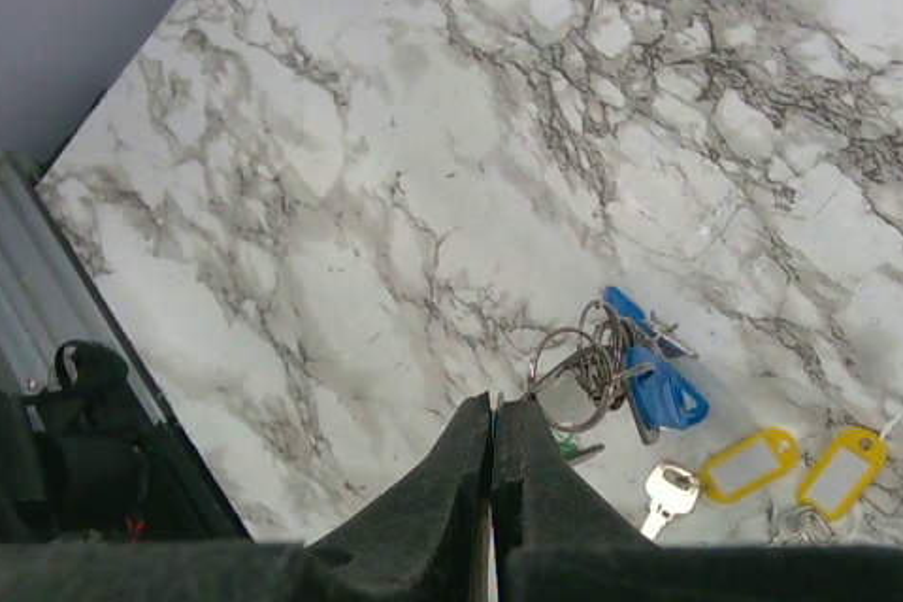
To sit in the horizontal centre of the image, should the silver key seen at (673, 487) move right or left? Format: JSON

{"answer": "left"}

Would the yellow tag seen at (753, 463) need to be nudged right or left to be horizontally centred in the image? Format: JSON

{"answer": "left"}

Is the yellow tag small enough across to fit between gripper fingers set to 2 inches? Format: JSON

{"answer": true}

